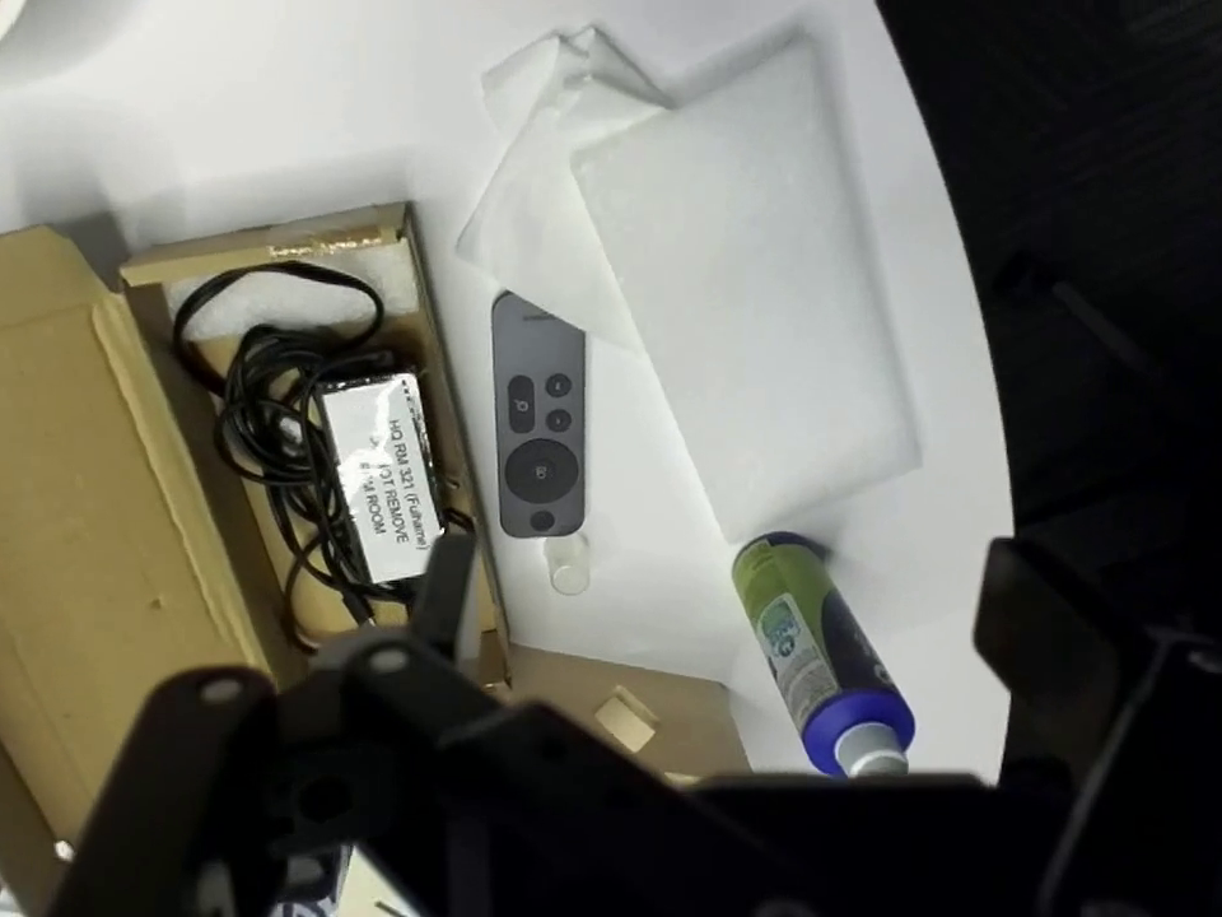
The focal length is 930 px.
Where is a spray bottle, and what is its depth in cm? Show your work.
Position in the image: (808, 642)
Edge pixels: (774, 680), (866, 638)
Size in pixels = sqrt((866 - 774)**2 + (680 - 638)**2) = 101 px
Physical size ~ 4.8 cm
Depth = focal length * physical size / size in pixels = 930 * 4.8 / 101 = 44.2 cm
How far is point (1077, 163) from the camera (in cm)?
118.4
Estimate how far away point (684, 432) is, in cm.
49.2
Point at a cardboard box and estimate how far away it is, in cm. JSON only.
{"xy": [19, 485], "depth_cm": 40.1}
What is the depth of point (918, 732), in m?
0.614
